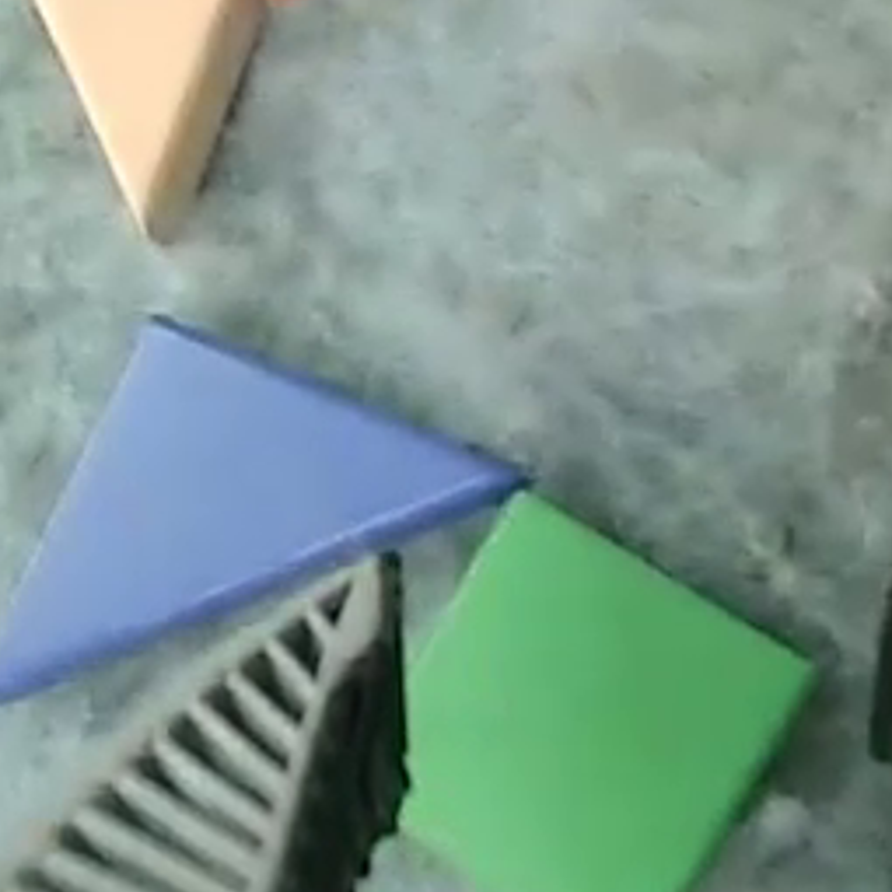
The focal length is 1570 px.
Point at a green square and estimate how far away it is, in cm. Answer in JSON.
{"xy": [596, 715], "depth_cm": 14.9}
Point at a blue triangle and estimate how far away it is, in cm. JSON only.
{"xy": [229, 484], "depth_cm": 16.7}
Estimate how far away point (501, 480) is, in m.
0.160
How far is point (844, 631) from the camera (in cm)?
15.5
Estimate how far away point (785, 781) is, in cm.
15.4
